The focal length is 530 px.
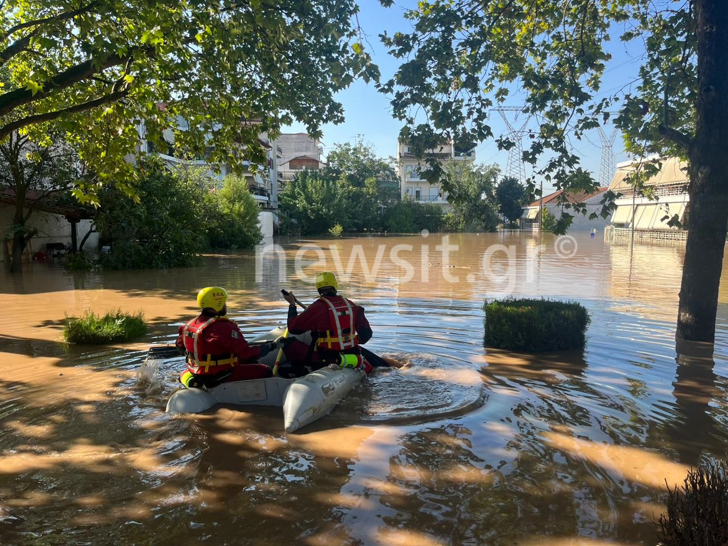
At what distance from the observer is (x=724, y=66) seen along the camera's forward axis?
7402 millimetres

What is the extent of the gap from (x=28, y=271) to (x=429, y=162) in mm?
16601

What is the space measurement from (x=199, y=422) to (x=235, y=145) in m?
5.94

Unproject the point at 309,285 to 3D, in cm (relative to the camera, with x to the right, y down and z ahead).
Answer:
(-163, 38, 1585)

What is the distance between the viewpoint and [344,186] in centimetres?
5691

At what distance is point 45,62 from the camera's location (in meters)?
10.2

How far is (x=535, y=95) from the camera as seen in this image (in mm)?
6934

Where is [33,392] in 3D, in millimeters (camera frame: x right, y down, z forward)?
(-3952, 1424, 6316)

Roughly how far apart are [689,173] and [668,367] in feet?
11.5

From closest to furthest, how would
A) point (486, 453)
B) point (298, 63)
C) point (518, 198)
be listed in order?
point (486, 453) → point (298, 63) → point (518, 198)

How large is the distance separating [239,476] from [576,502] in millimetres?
2583

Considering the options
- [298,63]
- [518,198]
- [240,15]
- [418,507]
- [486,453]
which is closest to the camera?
[418,507]

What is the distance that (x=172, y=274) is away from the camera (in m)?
18.2

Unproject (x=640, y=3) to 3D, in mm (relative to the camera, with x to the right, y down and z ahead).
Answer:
(4710, -4593, 9016)

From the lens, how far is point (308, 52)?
8.50 m

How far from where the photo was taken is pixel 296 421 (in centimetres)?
514

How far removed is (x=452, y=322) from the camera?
10.5 meters

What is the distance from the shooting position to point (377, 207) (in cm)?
5950

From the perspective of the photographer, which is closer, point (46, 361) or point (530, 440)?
point (530, 440)

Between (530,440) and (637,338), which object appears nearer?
(530,440)

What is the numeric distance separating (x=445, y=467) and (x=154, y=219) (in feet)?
58.1

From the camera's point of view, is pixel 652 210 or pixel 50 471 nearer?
pixel 50 471

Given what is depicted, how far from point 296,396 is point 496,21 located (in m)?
6.01
